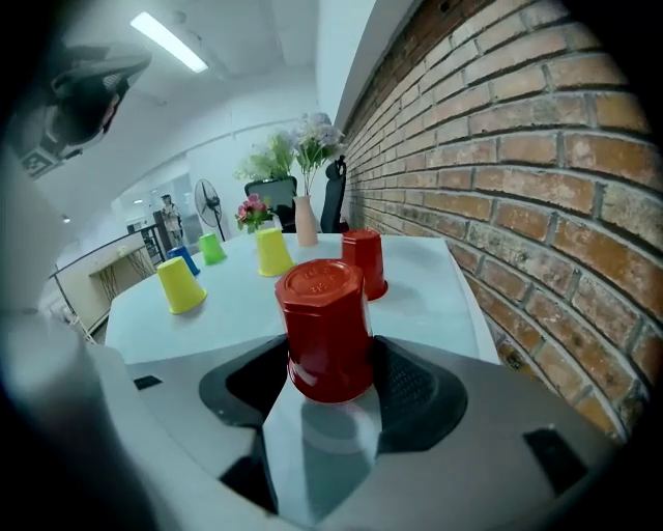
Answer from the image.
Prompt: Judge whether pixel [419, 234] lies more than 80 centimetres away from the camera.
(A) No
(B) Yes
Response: (A)

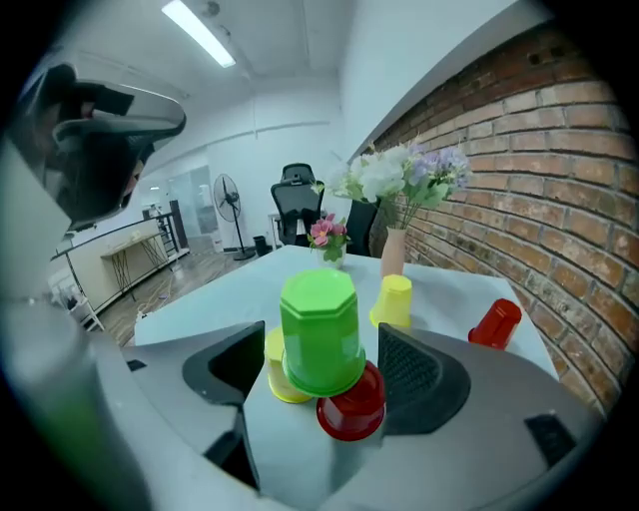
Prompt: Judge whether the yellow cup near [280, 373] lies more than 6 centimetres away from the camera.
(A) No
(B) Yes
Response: (B)

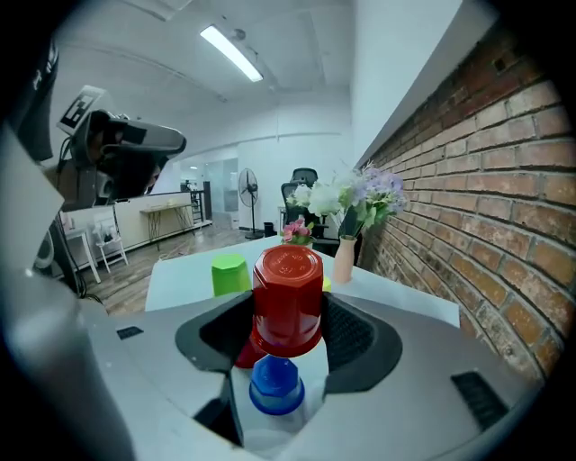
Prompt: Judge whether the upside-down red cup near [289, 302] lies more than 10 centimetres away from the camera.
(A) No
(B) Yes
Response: (A)

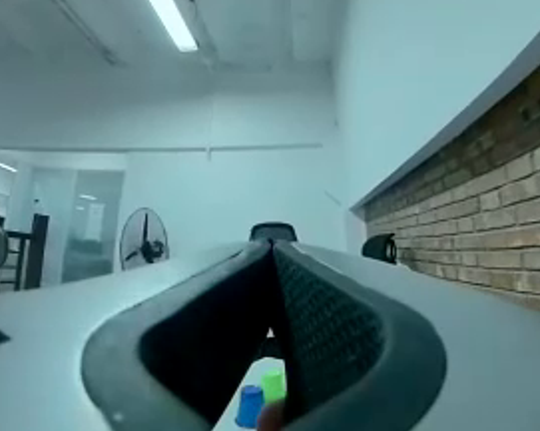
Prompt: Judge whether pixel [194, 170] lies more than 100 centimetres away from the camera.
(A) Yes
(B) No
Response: (A)

